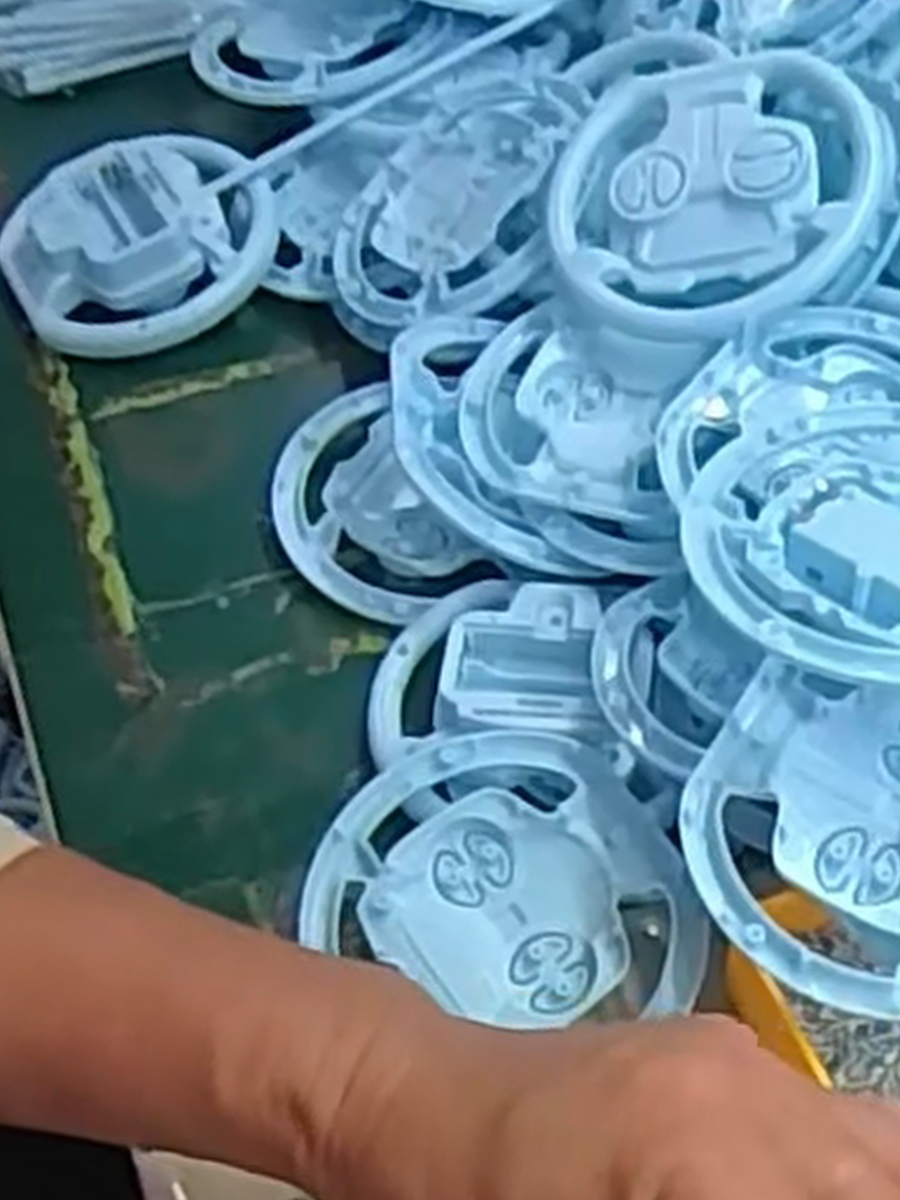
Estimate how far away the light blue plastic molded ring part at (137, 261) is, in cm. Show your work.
Endpoints: (0, 244), (279, 244)
Real size ≈ 10.4 cm
Size in the image = 279 - 0 = 279 px
Focal length ≈ 1520 px
Depth = focal length · real size / size in the image = 1520 · 10.4 / 279 = 56.7 cm
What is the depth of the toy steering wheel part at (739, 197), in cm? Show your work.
Endpoints: (547, 197), (889, 197)
Real size ≈ 10.7 cm
Size in the image = 889 - 547 = 342 px
Depth = focal length · real size / size in the image = 1520 · 10.7 / 342 = 47.6 cm
